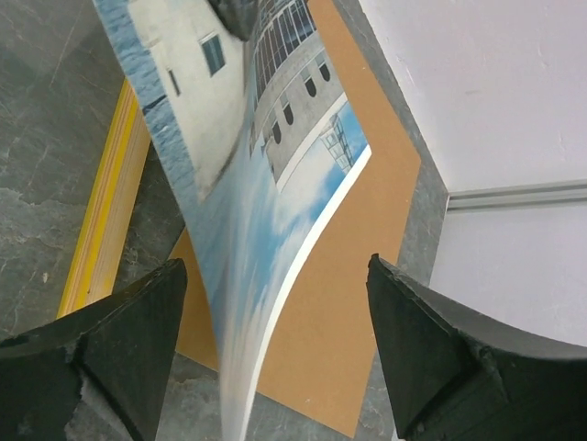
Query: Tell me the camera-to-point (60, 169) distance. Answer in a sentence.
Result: I'd say 8.9in.
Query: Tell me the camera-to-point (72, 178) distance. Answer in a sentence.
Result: I'd say 9.1in.
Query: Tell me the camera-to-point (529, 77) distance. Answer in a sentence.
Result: I'd say 21.2in.
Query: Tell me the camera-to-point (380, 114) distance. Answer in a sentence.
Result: I'd say 20.7in.
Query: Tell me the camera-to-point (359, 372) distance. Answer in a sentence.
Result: I'd say 17.9in.
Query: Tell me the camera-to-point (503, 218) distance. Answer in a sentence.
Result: I'd say 27.0in.
